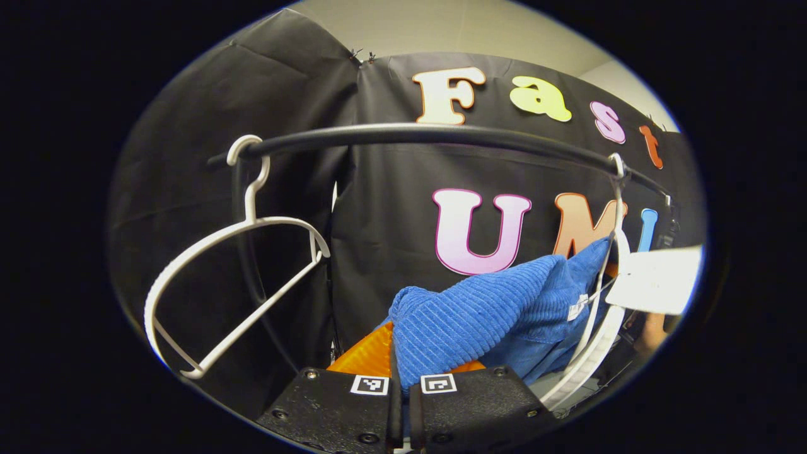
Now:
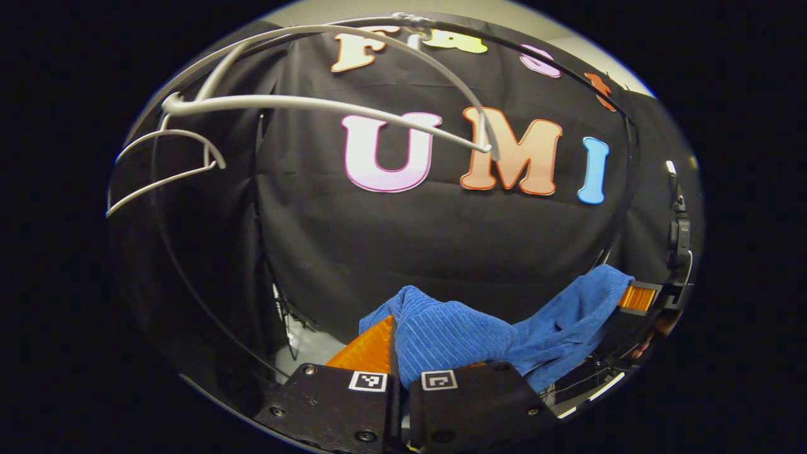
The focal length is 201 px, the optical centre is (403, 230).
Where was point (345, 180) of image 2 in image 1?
[435, 261]
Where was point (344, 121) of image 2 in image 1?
[436, 196]
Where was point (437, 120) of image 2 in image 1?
[528, 204]
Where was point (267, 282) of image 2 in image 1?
[327, 337]
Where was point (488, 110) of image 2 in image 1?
[576, 196]
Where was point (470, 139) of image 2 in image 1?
[557, 228]
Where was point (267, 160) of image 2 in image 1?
[345, 224]
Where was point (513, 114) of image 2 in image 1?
[593, 197]
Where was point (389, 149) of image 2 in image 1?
[480, 234]
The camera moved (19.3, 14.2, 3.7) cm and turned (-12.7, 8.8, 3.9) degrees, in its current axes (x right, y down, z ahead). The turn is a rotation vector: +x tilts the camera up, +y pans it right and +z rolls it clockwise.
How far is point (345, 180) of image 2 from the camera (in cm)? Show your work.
Same point in image 1: (435, 261)
Lens distortion: too large to triangulate
Depth by eye ≈ 61.4 cm
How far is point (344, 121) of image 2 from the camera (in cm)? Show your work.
Same point in image 1: (436, 196)
Lens distortion: too large to triangulate
Depth by eye ≈ 55.7 cm
